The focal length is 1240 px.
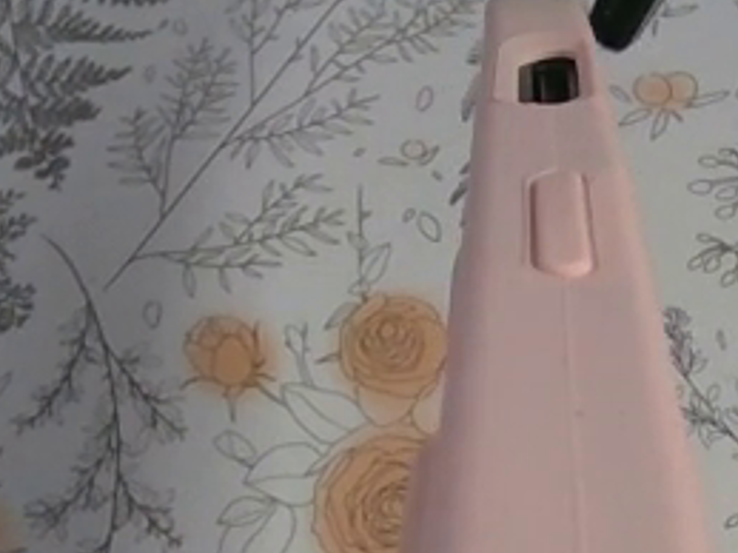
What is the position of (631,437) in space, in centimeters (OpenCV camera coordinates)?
(1.4, 0.8, 6.3)

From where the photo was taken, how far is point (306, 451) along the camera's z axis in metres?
0.286

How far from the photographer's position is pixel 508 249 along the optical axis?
8.1 cm

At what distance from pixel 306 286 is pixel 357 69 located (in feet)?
0.219

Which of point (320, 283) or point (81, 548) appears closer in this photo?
point (81, 548)

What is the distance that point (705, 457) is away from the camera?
0.282 m

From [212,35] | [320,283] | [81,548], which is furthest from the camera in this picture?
[212,35]

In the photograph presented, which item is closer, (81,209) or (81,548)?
(81,548)

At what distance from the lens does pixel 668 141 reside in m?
0.326

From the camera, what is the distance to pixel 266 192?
0.322m

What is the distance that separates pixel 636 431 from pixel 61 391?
248mm

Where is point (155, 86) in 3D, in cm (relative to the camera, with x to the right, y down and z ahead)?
(-5.4, -4.8, 33.8)

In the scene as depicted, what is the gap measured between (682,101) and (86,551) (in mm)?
191

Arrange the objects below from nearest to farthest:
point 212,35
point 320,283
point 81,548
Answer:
1. point 81,548
2. point 320,283
3. point 212,35

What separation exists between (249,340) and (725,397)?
11.5 centimetres

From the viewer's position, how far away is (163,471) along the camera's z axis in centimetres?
28.5

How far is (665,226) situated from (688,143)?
2.7cm

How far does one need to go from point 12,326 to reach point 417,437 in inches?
3.91

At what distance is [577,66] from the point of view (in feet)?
0.374

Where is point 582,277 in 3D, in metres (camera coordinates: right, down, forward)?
(0.013, 0.000, 0.076)

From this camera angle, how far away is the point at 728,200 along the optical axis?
0.317m

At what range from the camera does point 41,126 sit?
333 mm
